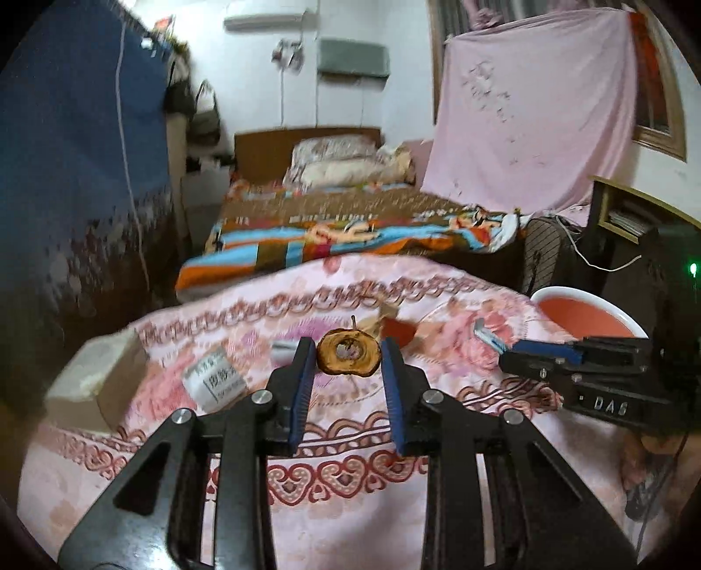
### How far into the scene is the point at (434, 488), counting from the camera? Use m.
approximately 0.046 m

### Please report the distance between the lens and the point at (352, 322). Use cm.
approximately 25.9 cm

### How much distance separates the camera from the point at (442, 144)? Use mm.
approximately 1653 mm

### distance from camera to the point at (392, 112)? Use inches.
approximately 88.6 in

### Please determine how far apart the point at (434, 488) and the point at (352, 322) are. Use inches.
approximately 8.4 in

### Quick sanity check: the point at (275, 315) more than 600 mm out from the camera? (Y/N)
N

